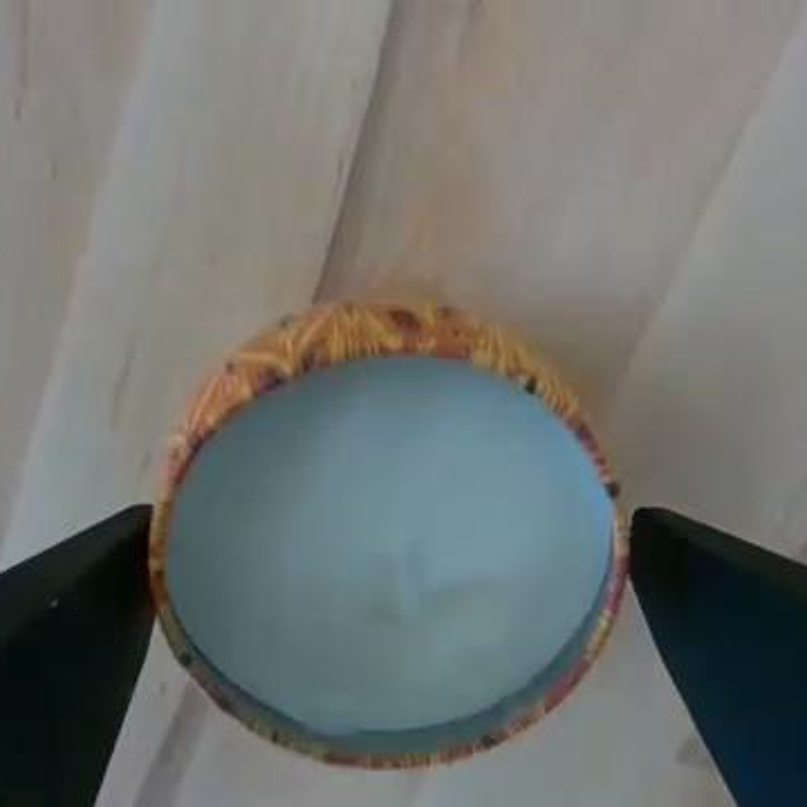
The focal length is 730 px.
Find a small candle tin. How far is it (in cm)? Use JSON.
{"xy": [384, 534], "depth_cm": 9.4}
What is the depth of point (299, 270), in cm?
12.6
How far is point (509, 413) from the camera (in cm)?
9.0
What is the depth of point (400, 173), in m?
0.122
